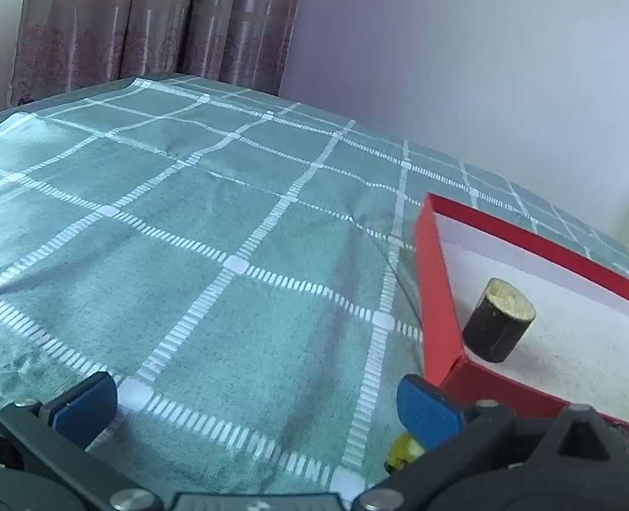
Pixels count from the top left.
(1) Of the two, the point at (211, 190) and the point at (41, 199), which is closest to the camera?
Solution: Comparing how far the point at (211, 190) and the point at (41, 199) are from the camera, the nearer is the point at (41, 199).
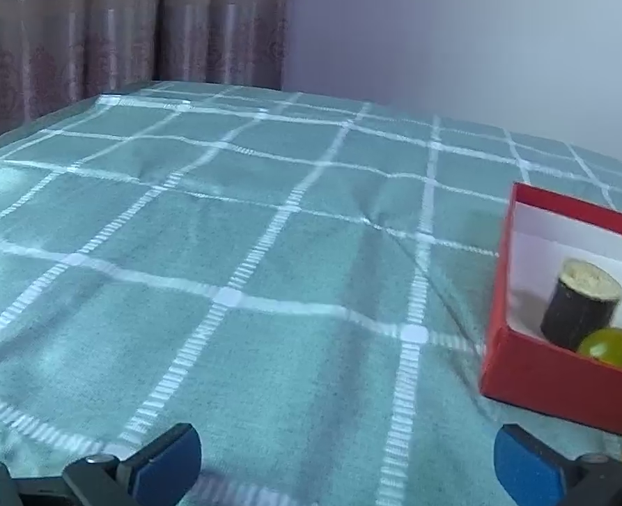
(2) Of the two, the point at (314, 304) and the point at (336, 41), which is closest to the camera?
Solution: Comparing how far the point at (314, 304) and the point at (336, 41) are from the camera, the nearer is the point at (314, 304).
